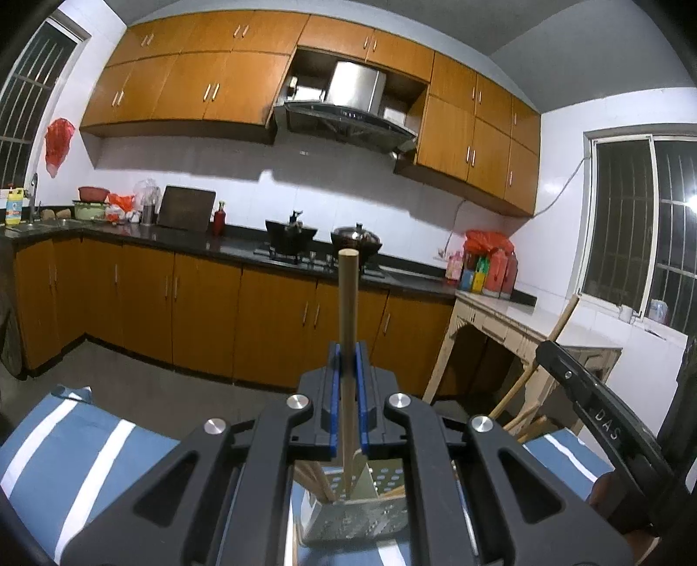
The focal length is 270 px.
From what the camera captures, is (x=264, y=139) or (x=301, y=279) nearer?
(x=301, y=279)

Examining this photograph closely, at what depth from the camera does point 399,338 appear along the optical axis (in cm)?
148.6

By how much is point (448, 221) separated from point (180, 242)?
188.6 centimetres

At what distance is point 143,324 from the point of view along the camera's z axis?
1203 mm

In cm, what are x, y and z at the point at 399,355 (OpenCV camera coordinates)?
(30.1, 41.7, 151.2)

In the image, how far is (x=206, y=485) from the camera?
1.69 inches

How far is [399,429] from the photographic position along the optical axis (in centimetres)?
7.1

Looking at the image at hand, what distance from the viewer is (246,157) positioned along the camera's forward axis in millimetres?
1637

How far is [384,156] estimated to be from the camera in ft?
5.926

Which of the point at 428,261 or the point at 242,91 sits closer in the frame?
the point at 242,91

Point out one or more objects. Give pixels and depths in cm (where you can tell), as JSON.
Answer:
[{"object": "steel range hood", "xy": [349, 113], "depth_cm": 128.6}, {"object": "thin round wooden stick", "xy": [349, 304]}]

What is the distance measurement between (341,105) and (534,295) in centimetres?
185.2

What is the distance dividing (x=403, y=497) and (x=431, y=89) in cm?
198.7

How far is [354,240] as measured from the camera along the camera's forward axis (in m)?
1.532

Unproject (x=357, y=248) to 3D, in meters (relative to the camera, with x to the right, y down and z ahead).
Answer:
(0.055, -0.209, 1.552)

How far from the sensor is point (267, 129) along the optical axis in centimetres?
135.2

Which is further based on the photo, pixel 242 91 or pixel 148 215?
pixel 148 215

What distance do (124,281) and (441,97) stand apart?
90.07 inches
